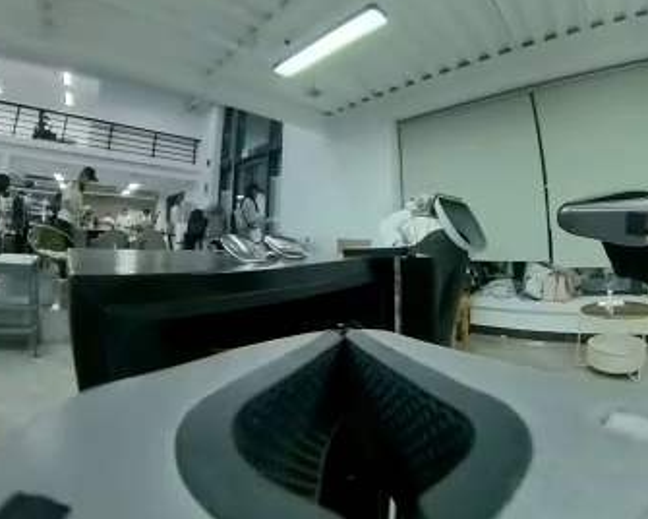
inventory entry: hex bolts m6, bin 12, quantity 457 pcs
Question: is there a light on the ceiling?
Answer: yes, there's a long bright light on the ceiling.

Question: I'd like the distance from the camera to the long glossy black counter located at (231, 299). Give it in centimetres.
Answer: Somewhere near 25.8 centimetres.

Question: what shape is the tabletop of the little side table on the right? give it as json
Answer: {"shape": "round"}

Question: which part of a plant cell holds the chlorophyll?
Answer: the chloroplasts

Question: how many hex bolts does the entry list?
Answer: the entry lists 457 pcs of hex bolts.

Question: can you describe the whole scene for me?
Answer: it's a big indoor space with white walls and a ribbed white ceiling, with a long black table or counter in the middle. several people are standing around in the background on the left, below a railed upper level. on the right there are pale blinds, a low ledge with bags and other stuff on it, and a small round table.

